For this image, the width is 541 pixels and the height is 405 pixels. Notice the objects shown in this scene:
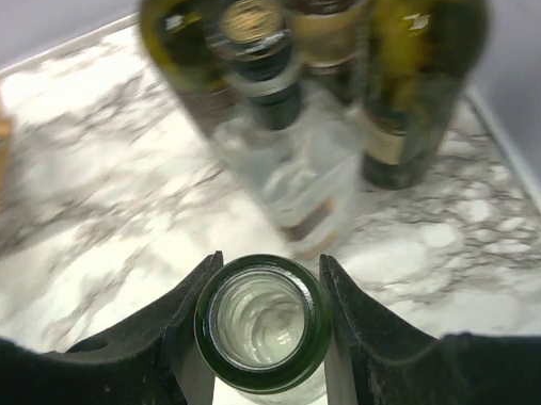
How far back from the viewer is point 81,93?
0.502 metres

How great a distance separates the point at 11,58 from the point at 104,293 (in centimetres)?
33.5

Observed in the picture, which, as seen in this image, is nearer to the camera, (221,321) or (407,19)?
(221,321)

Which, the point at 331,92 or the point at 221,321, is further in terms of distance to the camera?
the point at 331,92

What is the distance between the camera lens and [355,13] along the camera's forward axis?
307mm

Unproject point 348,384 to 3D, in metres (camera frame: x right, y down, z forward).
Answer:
(0.013, 0.030, 0.068)

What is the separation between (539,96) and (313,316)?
1.264 ft

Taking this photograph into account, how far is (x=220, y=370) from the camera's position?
10.3 centimetres

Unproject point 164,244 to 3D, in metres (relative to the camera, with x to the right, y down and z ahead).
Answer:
(-0.105, 0.042, 0.423)

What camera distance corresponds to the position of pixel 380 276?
37.7 cm

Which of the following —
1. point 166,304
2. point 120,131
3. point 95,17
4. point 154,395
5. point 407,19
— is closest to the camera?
point 154,395

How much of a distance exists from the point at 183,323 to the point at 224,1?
0.112 metres

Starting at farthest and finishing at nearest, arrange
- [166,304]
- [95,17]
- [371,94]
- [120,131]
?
[95,17], [120,131], [371,94], [166,304]

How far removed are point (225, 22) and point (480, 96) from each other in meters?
0.398

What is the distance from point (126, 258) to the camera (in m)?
0.425

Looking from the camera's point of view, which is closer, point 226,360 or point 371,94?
point 226,360

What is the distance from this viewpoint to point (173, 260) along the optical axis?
0.416 meters

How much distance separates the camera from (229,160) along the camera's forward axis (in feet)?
0.717

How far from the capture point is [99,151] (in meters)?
0.471

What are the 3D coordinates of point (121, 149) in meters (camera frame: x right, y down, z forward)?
(-0.164, -0.058, 0.467)

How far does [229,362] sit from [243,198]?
32.3cm

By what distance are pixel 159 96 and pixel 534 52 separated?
0.381 meters

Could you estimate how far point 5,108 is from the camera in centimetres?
51.3
